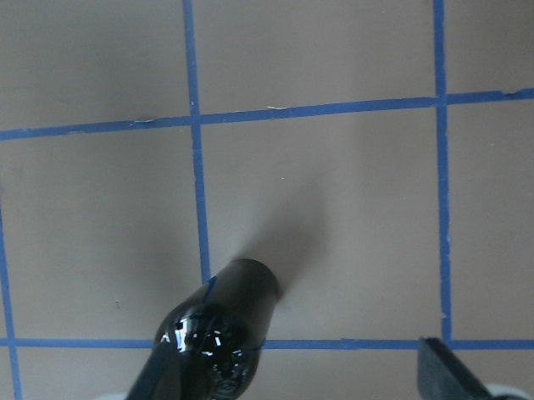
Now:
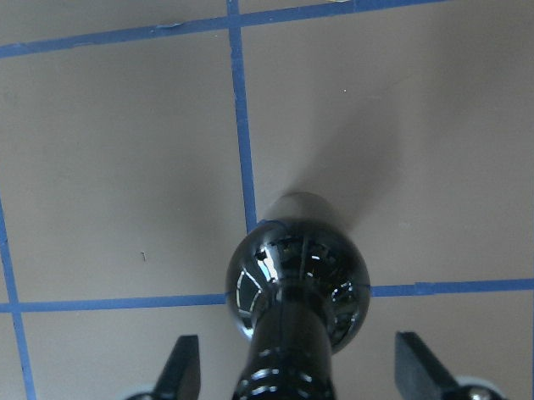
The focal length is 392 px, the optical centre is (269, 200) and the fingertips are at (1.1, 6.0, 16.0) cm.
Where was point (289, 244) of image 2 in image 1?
[201, 320]
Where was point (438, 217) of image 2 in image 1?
[360, 284]
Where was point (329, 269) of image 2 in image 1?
[225, 341]
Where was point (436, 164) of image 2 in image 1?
[358, 240]
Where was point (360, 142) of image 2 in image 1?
[295, 220]
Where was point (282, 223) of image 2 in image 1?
[205, 300]
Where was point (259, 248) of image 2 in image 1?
[181, 319]
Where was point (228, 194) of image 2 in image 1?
[187, 257]
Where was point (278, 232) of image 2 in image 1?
[197, 308]
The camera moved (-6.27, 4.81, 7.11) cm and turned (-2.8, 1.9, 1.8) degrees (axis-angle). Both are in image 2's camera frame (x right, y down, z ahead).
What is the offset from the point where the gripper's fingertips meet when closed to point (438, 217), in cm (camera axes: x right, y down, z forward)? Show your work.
Match in image 1: (360, 284)
Lens distortion: small
With the camera's turn undone = (360, 284) rotated by (2.8, -1.9, -1.8) degrees = (348, 261)
Shift in x = 348 − 438 = -90 px
Pixels from centre = 348 − 269 = 79 px
Depth = (focal length × move right − pixels from centre × move ahead) ÷ shift = (392 × (-6.27) − 79 × 7.11) ÷ (-90) = (-2457.84 − 561.69) ÷ (-90) = -3019.53 ÷ (-90) = 33.6 cm
Right of the camera = (x − centre x) × depth ÷ focal length = (438 − 269) × 33.6 ÷ 392 = 14.5 cm
Down from the camera = (y − centre y) × depth ÷ focal length = (217 − 200) × 33.6 ÷ 392 = 1.5 cm
From the fingertips = (right, down, depth) − fingertips = (14.5, 1.5, 33.6) − (1.1, 6.0, 16.0) = (13.4, -4.5, 17.6) cm
Between the fingers? no
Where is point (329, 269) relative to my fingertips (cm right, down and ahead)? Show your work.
Match in image 1: (225, 341)
Lens distortion: small
With the camera's turn undone = (225, 341) rotated by (2.8, -1.9, -1.8) degrees = (217, 322)
Shift in x = 217 − 329 = -112 px
Pixels from centre = 217 − 269 = -52 px
Depth = (focal length × move right − pixels from centre × move ahead) ÷ shift = (392 × (-6.27) − (-52) × 7.11) ÷ (-112) = (-2457.84 − (-369.72)) ÷ (-112) = -2088.12 ÷ (-112) = 18.6 cm
Right of the camera = (x − centre x) × depth ÷ focal length = (329 − 269) × 18.6 ÷ 392 = 2.8 cm
Down from the camera = (y − centre y) × depth ÷ focal length = (269 − 200) × 18.6 ÷ 392 = 3.3 cm
From the fingertips = (right, down, depth) − fingertips = (2.8, 3.3, 18.6) − (1.1, 6.0, 16.0) = (1.7, -2.7, 2.6) cm
Between the fingers? no
